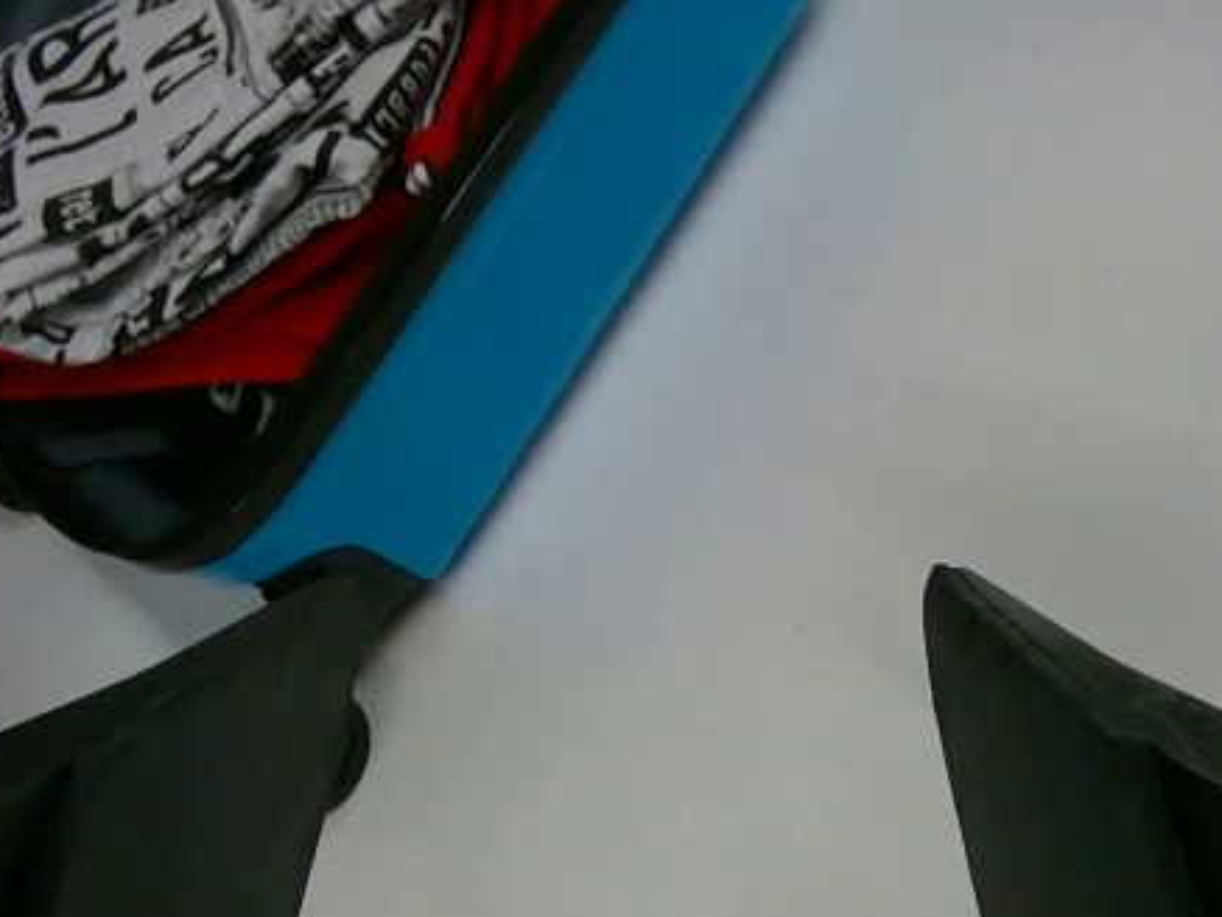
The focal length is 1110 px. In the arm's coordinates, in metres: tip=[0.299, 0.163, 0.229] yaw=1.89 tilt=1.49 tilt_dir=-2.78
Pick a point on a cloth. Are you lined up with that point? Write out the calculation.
Cloth: pixel (222, 110)
Going straight down, the gripper lands at: (1005, 904)
Offset right in the picture ≈ -0.232 m
Offset up in the picture ≈ 0.305 m
Picture right, in the arm's axes = (cos(yaw), sin(yaw)) = (cos(1.89), sin(1.89)) = (-0.314, 0.949)
Picture up, in the arm's axes = (-sin(yaw), cos(yaw)) = (-0.949, -0.314)
Move = offset right * picture right + offset up * picture up = -0.232 * (-0.314, 0.949) + 0.305 * (-0.949, -0.314) = (-0.217, -0.316) m
Target = tip + move = (0.299, 0.163) + (-0.217, -0.316) = (0.082, -0.153) m
Length of the move = sqrt((-0.217)^2 + (-0.316)^2) = 0.383 m
Lined up (within 0.02 m)? 0.383 >= 0.02, so no
